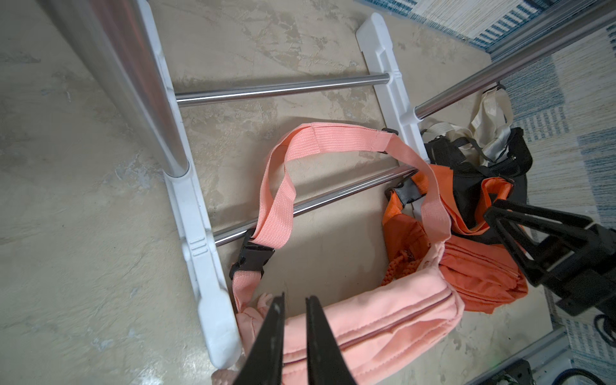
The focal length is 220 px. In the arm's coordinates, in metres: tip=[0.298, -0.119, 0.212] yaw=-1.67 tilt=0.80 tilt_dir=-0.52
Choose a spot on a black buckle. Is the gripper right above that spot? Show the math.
Black buckle: at (255, 254)
Going straight down, the gripper lands at: (241, 269)
Gap right in the picture ~ 0.014 m
Gap up in the picture ~ 0.015 m
Picture right, in the arm's axes = (cos(yaw), sin(yaw)) = (cos(-1.67), sin(-1.67)) = (-0.099, -0.995)
Picture up, in the arm's axes = (-sin(yaw), cos(yaw)) = (0.995, -0.099)
Move = gap right * picture right + gap up * picture up = 0.014 * (-0.099, -0.995) + 0.015 * (0.995, -0.099) = (0.014, -0.015) m
Target = tip + move = (0.298, -0.119) + (0.014, -0.015) = (0.312, -0.134) m
Length of the move = sqrt(0.014**2 + (-0.015)**2) = 0.021 m
Lined up (within 0.02 m)? 0.021 >= 0.02, so no
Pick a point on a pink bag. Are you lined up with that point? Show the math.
Pink bag: at (388, 324)
Going straight down, the gripper lands at: (241, 269)
Gap right in the picture ~ 0.151 m
Gap up in the picture ~ -0.054 m
Picture right, in the arm's axes = (cos(yaw), sin(yaw)) = (cos(-1.67), sin(-1.67)) = (-0.099, -0.995)
Picture up, in the arm's axes = (-sin(yaw), cos(yaw)) = (0.995, -0.099)
Move = gap right * picture right + gap up * picture up = 0.151 * (-0.099, -0.995) + (-0.054) * (0.995, -0.099) = (-0.069, -0.145) m
Target = tip + move = (0.298, -0.119) + (-0.069, -0.145) = (0.229, -0.264) m
Length of the move = sqrt((-0.069)**2 + (-0.145)**2) = 0.161 m
Lined up (within 0.02 m)? 0.161 >= 0.02, so no
